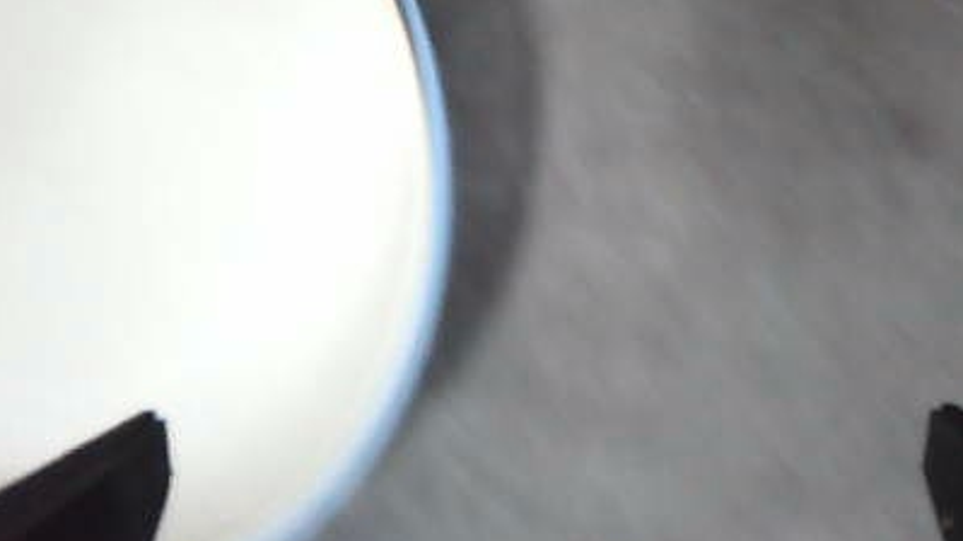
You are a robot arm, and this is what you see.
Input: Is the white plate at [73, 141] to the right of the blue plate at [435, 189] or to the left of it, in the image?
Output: Left.
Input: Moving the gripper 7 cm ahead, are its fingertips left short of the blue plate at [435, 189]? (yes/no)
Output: Yes.
